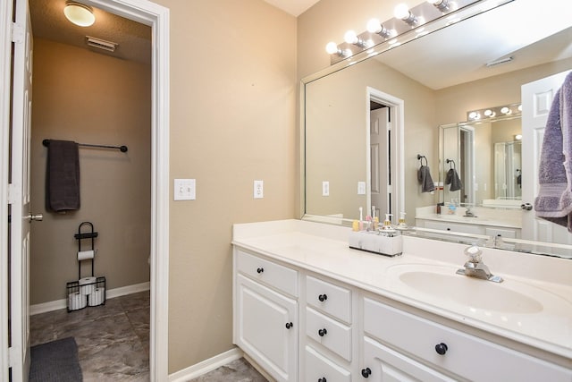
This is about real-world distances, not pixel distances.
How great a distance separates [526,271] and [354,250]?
728mm

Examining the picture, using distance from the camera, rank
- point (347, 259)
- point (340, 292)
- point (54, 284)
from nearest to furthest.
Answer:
point (340, 292) < point (347, 259) < point (54, 284)

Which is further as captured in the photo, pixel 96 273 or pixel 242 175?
pixel 96 273

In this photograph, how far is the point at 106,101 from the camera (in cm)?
289

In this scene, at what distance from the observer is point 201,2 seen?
5.59 feet

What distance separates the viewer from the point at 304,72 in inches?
84.0

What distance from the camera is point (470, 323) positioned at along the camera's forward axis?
2.48 feet

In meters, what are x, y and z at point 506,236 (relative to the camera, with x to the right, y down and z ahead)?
(0.94, 0.20, 1.21)

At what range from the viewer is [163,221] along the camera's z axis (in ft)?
5.15

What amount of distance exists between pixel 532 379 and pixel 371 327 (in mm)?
444

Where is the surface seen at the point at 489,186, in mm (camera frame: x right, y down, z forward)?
(917, -20, 1272)

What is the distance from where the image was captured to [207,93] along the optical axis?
1.74m

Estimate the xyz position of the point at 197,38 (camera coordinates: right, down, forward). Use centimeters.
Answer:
(-53, -92, 169)

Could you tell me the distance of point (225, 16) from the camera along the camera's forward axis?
181 centimetres

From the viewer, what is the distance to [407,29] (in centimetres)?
150

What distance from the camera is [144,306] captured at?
8.93ft

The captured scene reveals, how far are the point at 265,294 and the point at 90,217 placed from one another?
7.32 ft

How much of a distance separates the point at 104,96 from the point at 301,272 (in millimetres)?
2812

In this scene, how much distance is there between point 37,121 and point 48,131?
0.38ft

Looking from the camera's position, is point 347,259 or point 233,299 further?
point 233,299

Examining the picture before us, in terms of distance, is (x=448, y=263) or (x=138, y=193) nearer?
(x=448, y=263)

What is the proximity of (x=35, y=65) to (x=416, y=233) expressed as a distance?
342 cm

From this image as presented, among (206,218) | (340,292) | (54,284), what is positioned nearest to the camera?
(340,292)
